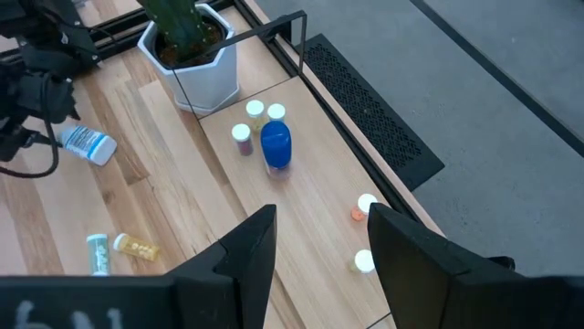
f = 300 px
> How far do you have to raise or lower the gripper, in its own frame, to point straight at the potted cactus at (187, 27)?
Up 9.1 cm.
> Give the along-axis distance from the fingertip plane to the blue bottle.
28.5 cm.
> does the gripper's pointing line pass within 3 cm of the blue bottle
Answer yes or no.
No.
